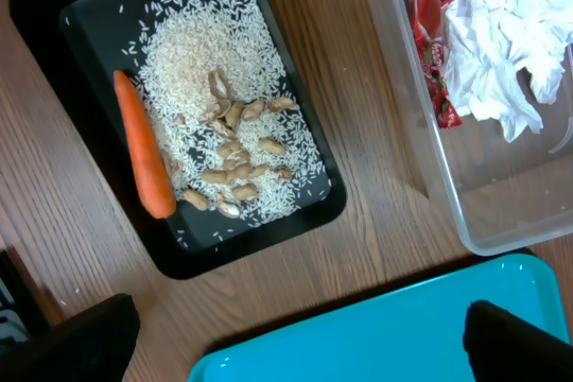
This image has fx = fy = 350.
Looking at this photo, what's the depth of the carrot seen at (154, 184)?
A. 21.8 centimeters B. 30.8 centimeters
B
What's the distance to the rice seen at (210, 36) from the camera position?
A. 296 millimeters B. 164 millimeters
A
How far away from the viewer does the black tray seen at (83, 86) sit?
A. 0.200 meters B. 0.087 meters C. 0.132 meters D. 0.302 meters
D
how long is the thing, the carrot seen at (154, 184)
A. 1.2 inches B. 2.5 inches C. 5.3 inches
C
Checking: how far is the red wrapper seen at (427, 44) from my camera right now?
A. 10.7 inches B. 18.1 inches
A
